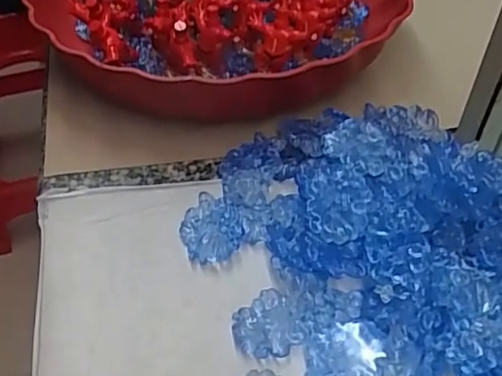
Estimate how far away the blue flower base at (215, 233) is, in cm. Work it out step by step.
Opposite edges: (206, 192), (206, 265)
Actual size: about 3.7 cm
Size in the image = 265 - 192 = 73 px
Focal length: about 590 px
Distance from the camera = focal length * actual size / size in the image = 590 * 3.7 / 73 = 29.9 cm
